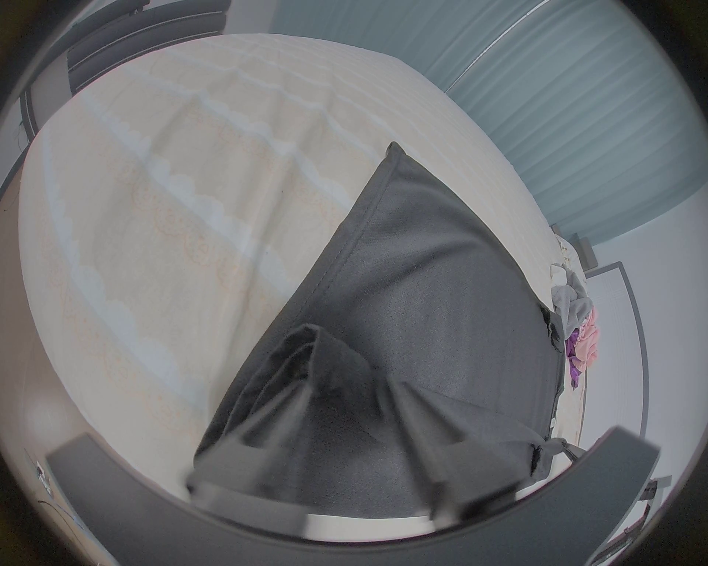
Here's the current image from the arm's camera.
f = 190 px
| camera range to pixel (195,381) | 7 centimeters |
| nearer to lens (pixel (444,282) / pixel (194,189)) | pixel (194,189) |
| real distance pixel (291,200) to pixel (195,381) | 11 centimeters |
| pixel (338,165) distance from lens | 14 centimeters |
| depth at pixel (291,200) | 11 centimeters |
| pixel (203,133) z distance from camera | 10 centimeters |
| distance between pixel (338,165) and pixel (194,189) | 11 centimeters |
